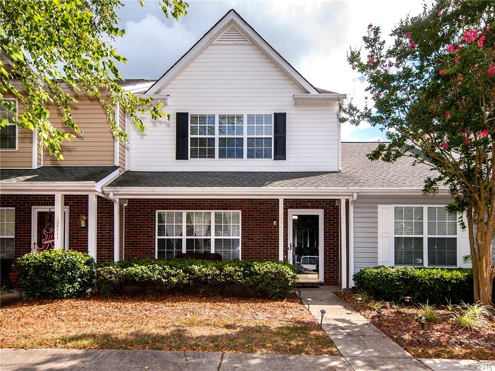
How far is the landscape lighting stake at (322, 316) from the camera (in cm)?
585.0
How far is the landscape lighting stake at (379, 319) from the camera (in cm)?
582.0
